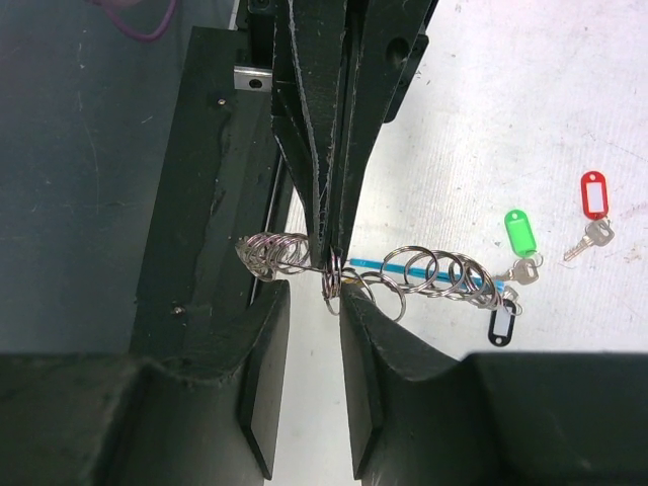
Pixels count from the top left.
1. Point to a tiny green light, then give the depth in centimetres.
Not visible.
